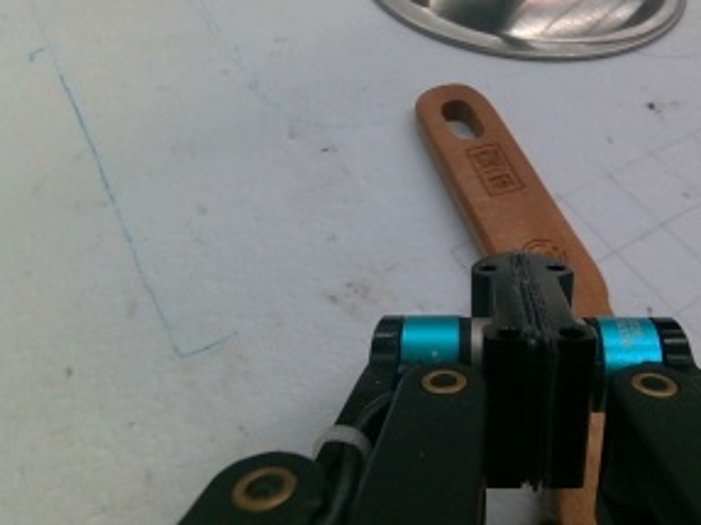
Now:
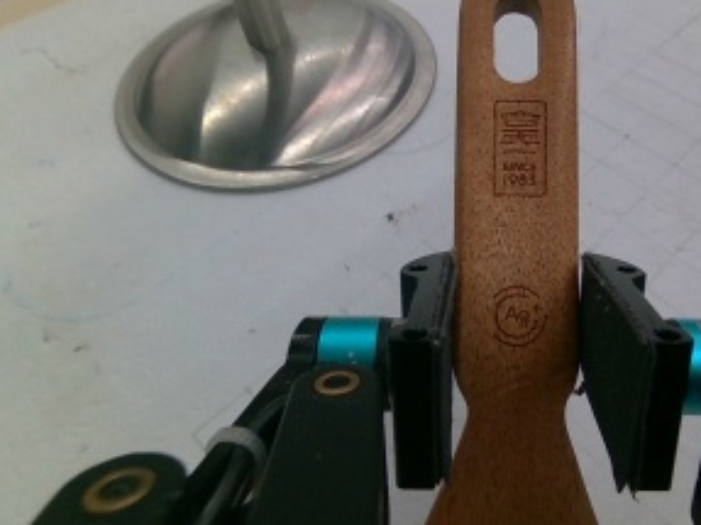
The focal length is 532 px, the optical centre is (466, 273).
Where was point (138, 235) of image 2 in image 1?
[385, 68]
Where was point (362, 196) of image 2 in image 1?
[619, 83]
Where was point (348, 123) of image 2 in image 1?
[604, 16]
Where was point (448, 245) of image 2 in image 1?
out of view
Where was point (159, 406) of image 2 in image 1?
[413, 218]
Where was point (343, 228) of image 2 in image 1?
[601, 105]
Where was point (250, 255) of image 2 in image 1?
[504, 108]
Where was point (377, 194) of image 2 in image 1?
[635, 84]
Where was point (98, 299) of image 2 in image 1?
[345, 112]
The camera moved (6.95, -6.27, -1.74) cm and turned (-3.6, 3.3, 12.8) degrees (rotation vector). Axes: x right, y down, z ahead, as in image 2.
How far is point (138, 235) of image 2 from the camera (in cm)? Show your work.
In image 1: (385, 68)
Lens distortion: small
With the camera's turn undone = (385, 68) rotated by (3.6, -3.3, -12.8) degrees = (302, 54)
Parallax in y = 54 - 235 = -181 px
Pixels from centre = 54 - 273 = -219 px
Depth = (focal length * move down - pixels from centre * move ahead) / parallax = (532 * (-6.27) - (-219) * (-1.74)) / (-181) = (-3335.64 - 381.06) / (-181) = -3716.7 / (-181) = 20.5 cm
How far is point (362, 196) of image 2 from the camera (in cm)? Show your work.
In image 1: (619, 83)
Lens distortion: small
With the camera's turn undone = (619, 83) rotated by (3.6, -3.3, -12.8) degrees = (540, 21)
Parallax in x = 540 - 362 = 178 px
Pixels from centre = 540 - 466 = 74 px
Depth = (focal length * move right - pixels from centre * move ahead) / parallax = (532 * 6.95 - 74 * (-1.74)) / 178 = (3697.4 - (-128.76)) / 178 = 3826.16 / 178 = 21.5 cm
